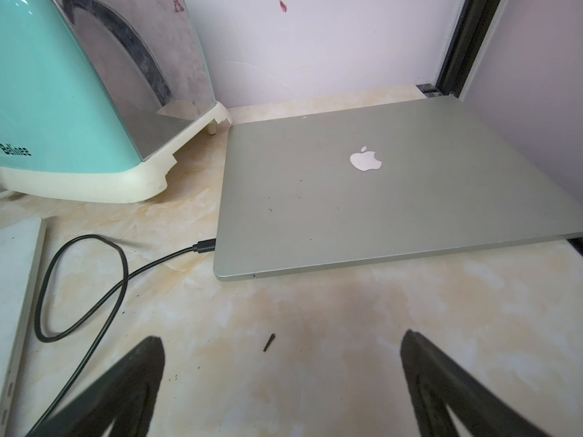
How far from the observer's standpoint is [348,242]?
21.9 centimetres

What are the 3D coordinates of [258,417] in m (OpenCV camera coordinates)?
(-0.021, 0.115, 0.153)

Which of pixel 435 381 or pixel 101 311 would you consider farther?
pixel 101 311

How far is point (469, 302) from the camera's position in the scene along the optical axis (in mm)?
188

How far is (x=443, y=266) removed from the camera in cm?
20.6

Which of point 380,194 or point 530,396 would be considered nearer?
point 530,396

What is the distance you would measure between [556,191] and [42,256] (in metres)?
0.507

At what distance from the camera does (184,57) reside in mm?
270

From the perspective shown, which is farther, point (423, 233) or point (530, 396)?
point (423, 233)

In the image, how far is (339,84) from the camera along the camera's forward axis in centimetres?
41.0

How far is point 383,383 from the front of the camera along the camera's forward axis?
0.525 feet

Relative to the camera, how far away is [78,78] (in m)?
0.169

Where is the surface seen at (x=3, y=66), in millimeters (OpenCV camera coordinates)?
(-212, -104, 170)

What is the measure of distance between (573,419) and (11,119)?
44.5cm

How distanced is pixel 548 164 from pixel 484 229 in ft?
0.508

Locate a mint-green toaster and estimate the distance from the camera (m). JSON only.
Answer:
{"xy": [34, 94], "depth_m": 0.178}

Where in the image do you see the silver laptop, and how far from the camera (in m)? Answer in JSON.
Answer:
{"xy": [375, 212], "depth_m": 0.238}

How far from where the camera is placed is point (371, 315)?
0.609ft

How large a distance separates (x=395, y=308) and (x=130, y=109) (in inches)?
10.45
